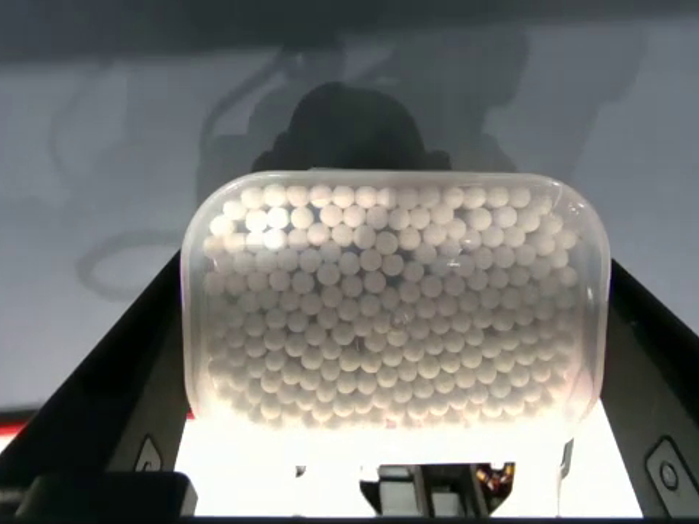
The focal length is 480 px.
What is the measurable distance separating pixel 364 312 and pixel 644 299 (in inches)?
2.34

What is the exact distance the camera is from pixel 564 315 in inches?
4.09

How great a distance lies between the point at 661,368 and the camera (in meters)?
0.087

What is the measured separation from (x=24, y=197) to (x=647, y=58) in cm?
24.6

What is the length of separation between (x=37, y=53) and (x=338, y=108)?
114 millimetres

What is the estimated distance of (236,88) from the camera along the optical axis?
0.597 ft

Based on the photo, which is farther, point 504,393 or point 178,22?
point 178,22

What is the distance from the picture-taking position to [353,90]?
18.1cm

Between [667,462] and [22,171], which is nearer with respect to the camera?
[667,462]

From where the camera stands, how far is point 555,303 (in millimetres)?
104

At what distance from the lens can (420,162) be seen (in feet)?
0.609

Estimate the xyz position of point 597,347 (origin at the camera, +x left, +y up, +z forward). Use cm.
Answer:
(-5.4, -1.8, 10.3)

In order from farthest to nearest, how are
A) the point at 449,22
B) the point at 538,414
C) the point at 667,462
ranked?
the point at 449,22, the point at 538,414, the point at 667,462

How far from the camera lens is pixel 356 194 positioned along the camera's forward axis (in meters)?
0.101

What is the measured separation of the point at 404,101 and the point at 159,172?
9.8cm

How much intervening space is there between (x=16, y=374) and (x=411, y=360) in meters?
0.173

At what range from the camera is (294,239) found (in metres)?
0.102

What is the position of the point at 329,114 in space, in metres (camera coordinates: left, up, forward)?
(0.007, 0.056, 0.183)

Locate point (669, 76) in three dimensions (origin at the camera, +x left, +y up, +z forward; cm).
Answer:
(-12.3, 7.2, 18.4)

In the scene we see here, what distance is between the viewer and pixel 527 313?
104mm

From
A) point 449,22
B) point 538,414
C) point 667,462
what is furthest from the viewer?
point 449,22

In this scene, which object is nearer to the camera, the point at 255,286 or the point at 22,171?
the point at 255,286

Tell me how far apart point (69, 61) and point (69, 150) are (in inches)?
1.29
